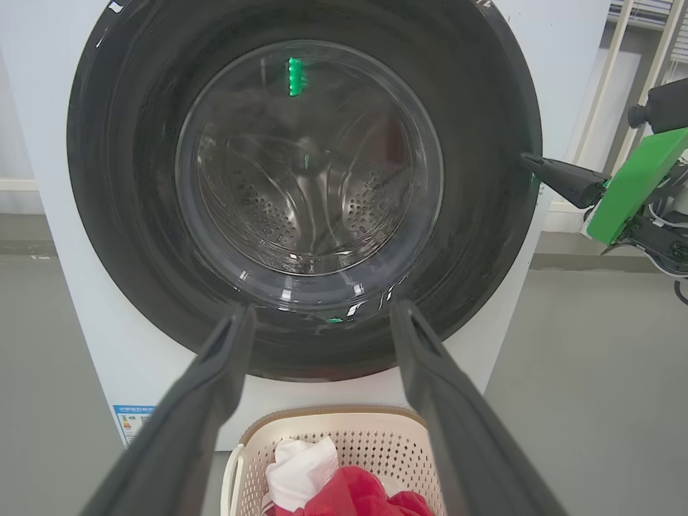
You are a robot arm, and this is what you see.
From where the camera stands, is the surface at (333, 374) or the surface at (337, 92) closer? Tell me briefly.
It's the surface at (337, 92).
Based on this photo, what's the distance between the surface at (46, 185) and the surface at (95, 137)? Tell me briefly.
Around 9.5 cm.
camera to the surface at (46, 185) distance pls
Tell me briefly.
Maybe 36.3 cm.
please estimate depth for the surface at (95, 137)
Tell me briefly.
Approximately 33.1 cm.
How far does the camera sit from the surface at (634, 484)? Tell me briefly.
It's 63.6 cm away.
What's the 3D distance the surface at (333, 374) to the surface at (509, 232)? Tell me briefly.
About 28.5 cm apart.
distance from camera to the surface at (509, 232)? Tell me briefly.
41.7 cm.
